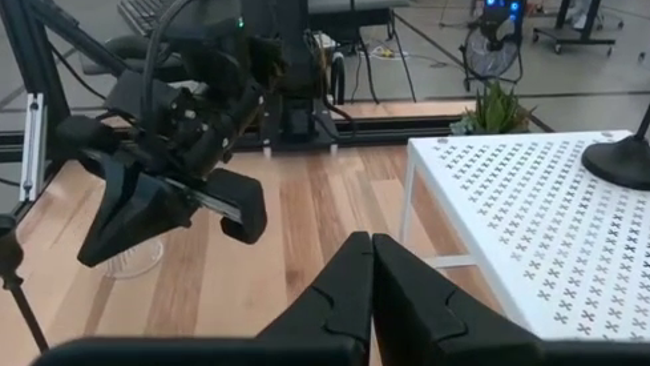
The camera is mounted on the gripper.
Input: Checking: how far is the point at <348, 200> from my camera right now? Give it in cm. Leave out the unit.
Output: 58.6
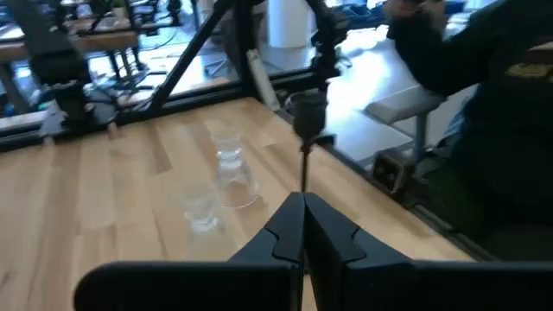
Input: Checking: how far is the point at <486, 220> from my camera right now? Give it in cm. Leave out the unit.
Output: 61.3
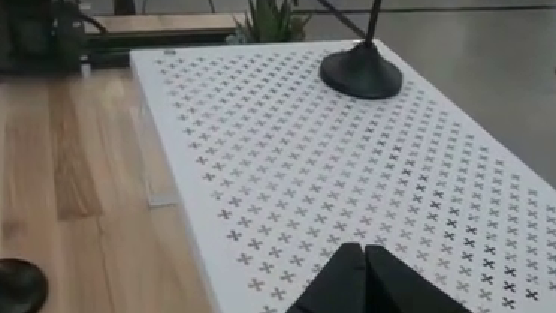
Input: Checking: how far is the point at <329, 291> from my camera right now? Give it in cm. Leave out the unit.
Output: 7.8
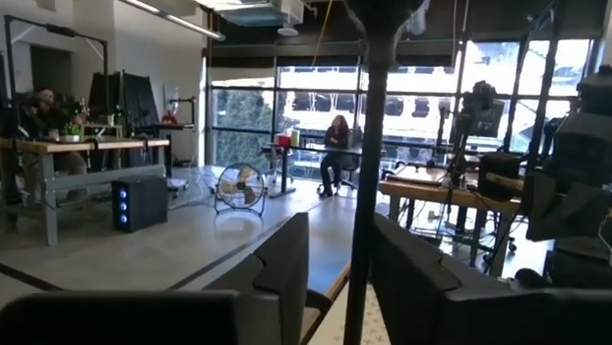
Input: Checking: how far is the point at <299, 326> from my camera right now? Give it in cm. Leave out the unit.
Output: 8.3
